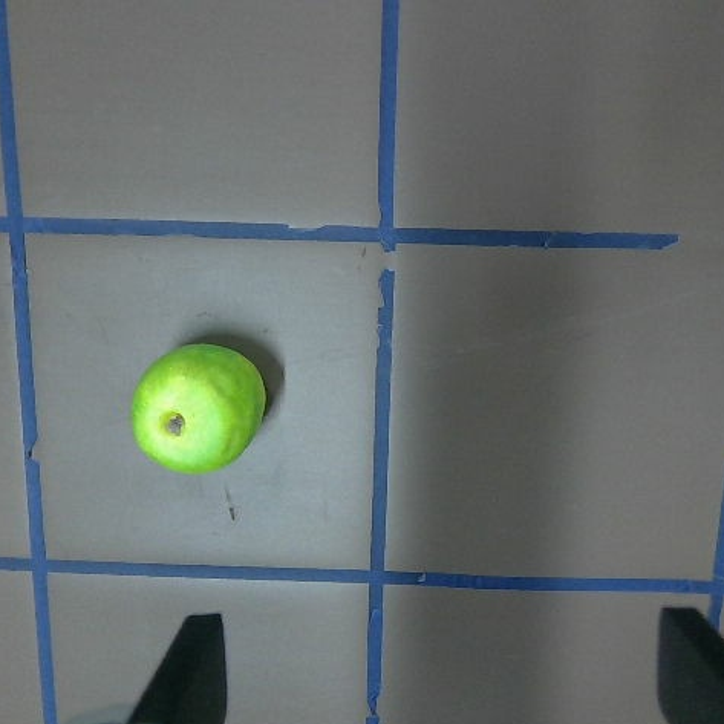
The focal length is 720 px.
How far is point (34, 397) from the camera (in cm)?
47.7
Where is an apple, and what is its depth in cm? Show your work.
Pixel: (199, 398)
Edges: (167, 467), (227, 348)
Apparent size = √((227 - 167)² + (467 - 348)²) = 133 px
Actual size ≈ 7.8 cm
Depth = focal length × actual size / apparent size = 720 × 7.8 / 133 = 42.2 cm
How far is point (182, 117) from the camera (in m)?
0.43
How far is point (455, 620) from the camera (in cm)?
51.6
